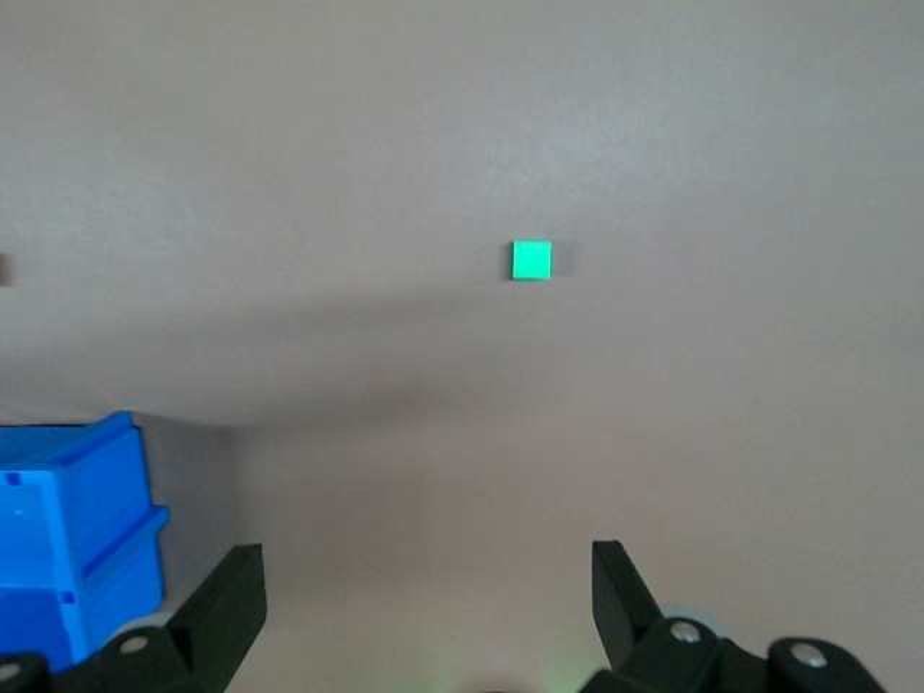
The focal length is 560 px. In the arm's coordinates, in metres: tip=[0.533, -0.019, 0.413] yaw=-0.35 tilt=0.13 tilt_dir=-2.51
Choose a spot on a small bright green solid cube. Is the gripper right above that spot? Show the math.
Small bright green solid cube: pixel (530, 253)
Where the gripper would land: (479, 317)
Error right in the picture ≈ 0.049 m
Error up in the picture ≈ 0.066 m
Picture right, in the arm's axes = (cos(yaw), sin(yaw)) = (cos(-0.35), sin(-0.35)) = (0.939, -0.343)
Picture up, in the arm's axes = (-sin(yaw), cos(yaw)) = (0.343, 0.939)
Move = error right * picture right + error up * picture up = 0.049 * (0.939, -0.343) + 0.066 * (0.343, 0.939) = (0.069, 0.045) m
Goal = tip + move = (0.533, -0.019) + (0.069, 0.045) = (0.602, 0.026) m
Distance to move = sqrt(0.069^2 + 0.045^2) = 0.082 m
Lined up (within 0.02 m)? 0.082 >= 0.02, so no
